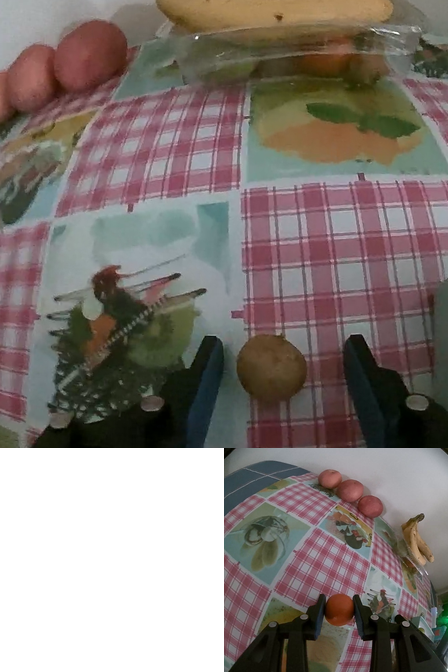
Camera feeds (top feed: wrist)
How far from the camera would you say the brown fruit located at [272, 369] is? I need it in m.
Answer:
0.100m
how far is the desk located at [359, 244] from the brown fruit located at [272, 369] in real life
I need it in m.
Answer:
0.071m
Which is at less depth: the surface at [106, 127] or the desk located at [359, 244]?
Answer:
the desk located at [359, 244]
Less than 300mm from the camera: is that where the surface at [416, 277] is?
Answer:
yes
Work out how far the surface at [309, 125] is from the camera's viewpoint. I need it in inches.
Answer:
7.1in
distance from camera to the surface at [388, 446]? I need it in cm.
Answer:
4.9cm
